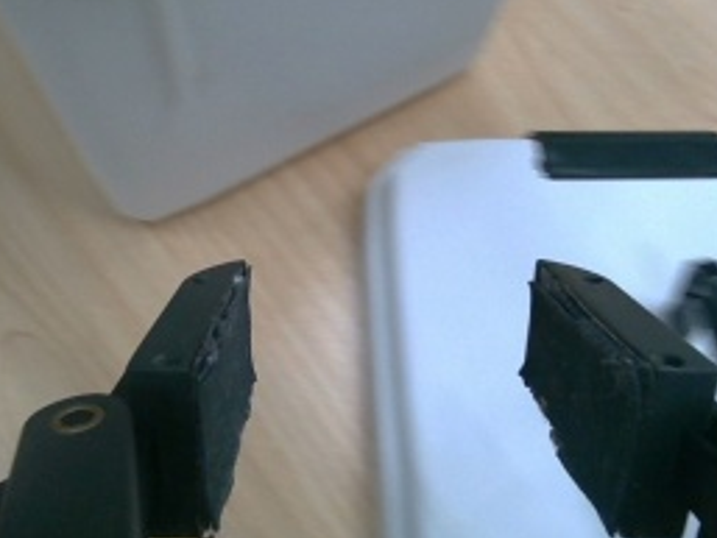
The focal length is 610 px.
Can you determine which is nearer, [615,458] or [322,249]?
[615,458]

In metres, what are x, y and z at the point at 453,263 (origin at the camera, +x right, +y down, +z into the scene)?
(0.028, -0.002, 0.182)

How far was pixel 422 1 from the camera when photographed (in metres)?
0.19

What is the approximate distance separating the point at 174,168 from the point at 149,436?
0.417 ft

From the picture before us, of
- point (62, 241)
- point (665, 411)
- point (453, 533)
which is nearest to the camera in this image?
point (665, 411)

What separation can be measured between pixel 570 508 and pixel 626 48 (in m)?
0.20

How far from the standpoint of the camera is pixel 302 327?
19.9cm

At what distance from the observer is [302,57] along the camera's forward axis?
0.18 metres

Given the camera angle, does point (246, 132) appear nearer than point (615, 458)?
No

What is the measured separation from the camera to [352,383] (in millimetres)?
193

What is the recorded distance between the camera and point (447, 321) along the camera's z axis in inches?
6.88

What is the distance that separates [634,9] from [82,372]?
27.3cm

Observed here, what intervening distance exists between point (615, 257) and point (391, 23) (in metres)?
0.10

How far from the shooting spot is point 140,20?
131 mm

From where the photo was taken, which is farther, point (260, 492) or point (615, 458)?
point (260, 492)

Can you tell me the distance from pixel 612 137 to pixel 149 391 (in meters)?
0.19

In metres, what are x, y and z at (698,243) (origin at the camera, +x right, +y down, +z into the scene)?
(0.107, -0.008, 0.193)

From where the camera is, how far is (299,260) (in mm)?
209

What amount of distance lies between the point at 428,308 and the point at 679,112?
0.509 ft

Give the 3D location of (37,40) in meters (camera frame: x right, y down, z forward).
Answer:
(-0.067, -0.048, 0.125)

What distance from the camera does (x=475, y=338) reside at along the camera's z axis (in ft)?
0.57

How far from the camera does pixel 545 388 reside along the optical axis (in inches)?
3.79

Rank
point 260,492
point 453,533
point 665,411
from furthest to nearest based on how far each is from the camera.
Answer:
point 260,492, point 453,533, point 665,411
